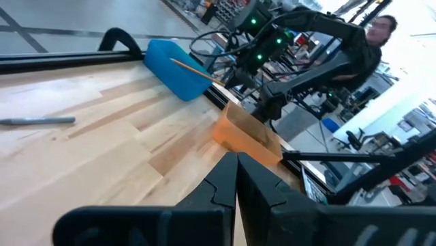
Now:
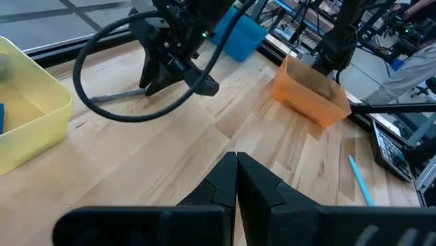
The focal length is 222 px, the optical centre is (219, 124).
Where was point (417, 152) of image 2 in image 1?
[338, 196]
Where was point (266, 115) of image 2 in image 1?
[205, 155]
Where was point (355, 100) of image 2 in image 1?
[289, 147]
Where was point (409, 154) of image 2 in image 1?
[331, 199]
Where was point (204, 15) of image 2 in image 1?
moved
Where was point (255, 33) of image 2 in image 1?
[202, 78]
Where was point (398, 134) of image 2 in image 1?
[323, 181]
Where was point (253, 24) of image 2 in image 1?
[201, 70]
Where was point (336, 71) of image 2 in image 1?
[272, 120]
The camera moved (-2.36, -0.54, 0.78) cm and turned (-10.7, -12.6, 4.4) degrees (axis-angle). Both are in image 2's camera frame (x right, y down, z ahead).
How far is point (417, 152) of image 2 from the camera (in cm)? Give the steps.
Same point in image 1: (338, 196)
Lens distortion: small
With the camera's turn undone = (338, 196) rotated by (10.7, 12.6, -4.4) degrees = (408, 148)
Parallax in x = 408 - 417 = -9 px, too small to triangulate
Depth by eye ≈ 59.7 cm
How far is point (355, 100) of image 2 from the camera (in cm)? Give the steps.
Same point in image 1: (289, 147)
Lens distortion: small
With the camera's turn undone = (289, 147) rotated by (10.7, 12.6, -4.4) degrees = (348, 97)
Parallax in x = 348 - 355 = -7 px, too small to triangulate
Depth by eye ≈ 68.0 cm
